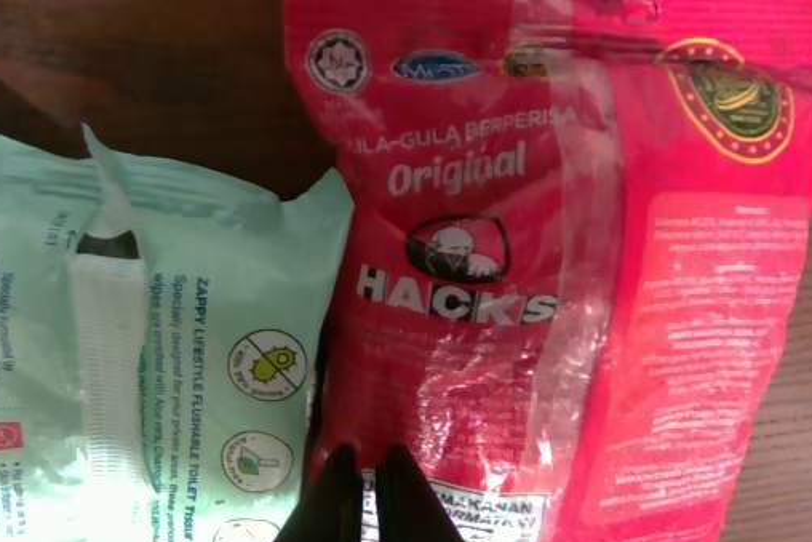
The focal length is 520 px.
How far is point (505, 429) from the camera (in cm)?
8.9
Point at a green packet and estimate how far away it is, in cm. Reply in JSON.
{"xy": [82, 456], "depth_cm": 8.7}
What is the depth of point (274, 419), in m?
0.090
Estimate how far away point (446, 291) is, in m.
0.083
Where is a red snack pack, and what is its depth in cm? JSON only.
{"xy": [579, 141], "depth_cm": 8.0}
